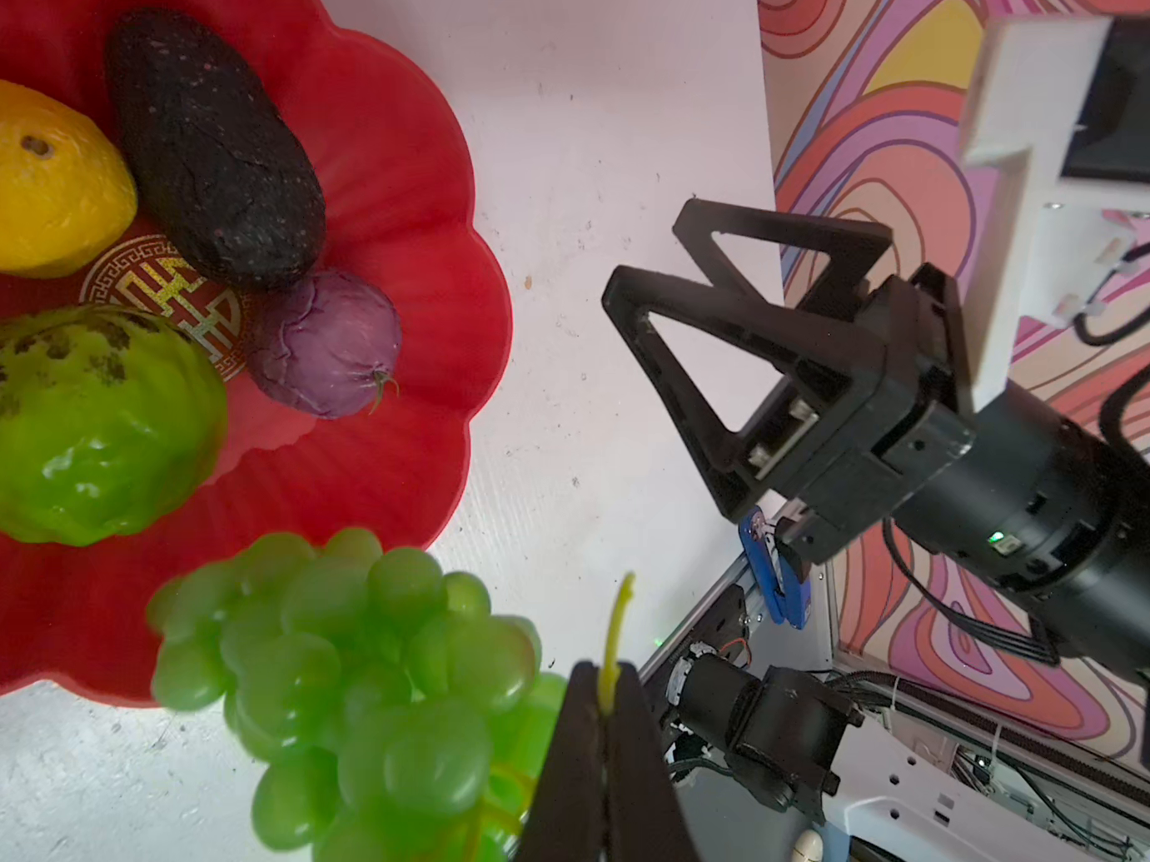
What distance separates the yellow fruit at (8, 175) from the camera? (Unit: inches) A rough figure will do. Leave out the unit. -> 6
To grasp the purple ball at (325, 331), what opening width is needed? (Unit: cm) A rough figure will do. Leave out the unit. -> 6
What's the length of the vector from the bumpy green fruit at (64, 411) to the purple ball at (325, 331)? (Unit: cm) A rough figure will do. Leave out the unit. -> 8
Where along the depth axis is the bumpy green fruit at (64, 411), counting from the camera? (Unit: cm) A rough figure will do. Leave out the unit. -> 15
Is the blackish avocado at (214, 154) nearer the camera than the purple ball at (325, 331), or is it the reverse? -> blackish avocado
